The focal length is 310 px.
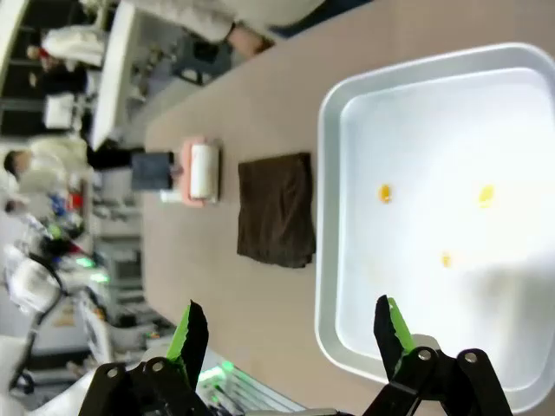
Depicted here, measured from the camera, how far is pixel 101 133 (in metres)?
1.63

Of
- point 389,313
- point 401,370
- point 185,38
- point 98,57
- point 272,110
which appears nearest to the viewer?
point 401,370

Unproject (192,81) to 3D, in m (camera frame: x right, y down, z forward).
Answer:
(-0.676, -1.047, 2.297)

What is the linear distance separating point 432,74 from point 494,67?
2.88 inches

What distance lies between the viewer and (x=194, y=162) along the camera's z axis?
58.2 cm

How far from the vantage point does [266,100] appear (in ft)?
1.68

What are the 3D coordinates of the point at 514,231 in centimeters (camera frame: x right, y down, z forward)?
(22.4, 1.7, 24.0)

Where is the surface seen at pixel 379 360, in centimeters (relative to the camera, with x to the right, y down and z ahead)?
(12.3, 17.8, 34.1)

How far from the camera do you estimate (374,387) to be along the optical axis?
35.0 cm

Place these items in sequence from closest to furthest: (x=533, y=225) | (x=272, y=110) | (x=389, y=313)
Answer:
1. (x=389, y=313)
2. (x=533, y=225)
3. (x=272, y=110)

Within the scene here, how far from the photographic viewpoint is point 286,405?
0.68 metres

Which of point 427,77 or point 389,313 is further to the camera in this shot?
point 427,77

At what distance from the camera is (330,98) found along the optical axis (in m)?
0.38

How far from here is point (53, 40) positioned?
2349 mm

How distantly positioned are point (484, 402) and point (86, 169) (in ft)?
7.75

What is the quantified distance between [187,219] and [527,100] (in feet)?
2.23

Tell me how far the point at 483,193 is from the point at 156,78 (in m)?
3.80

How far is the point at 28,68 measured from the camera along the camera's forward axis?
3.79 m

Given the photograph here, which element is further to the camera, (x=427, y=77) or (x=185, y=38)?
(x=185, y=38)

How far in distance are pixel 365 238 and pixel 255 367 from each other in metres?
0.33

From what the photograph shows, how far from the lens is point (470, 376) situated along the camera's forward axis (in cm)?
7.4

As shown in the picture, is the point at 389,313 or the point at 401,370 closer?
the point at 401,370

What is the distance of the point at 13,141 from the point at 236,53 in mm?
4783
